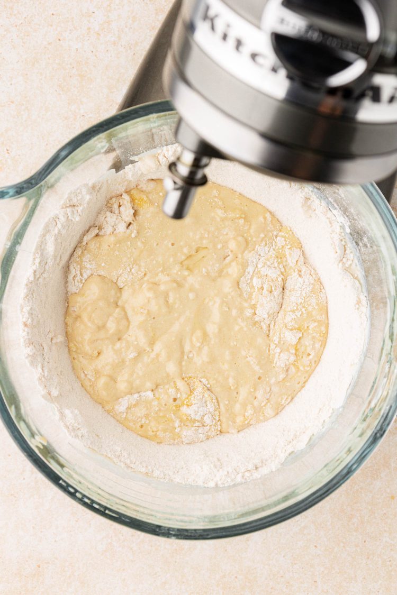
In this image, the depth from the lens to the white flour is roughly 483 mm.
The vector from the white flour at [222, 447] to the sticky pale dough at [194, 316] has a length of 79 mm.
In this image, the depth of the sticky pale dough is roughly 473 mm.
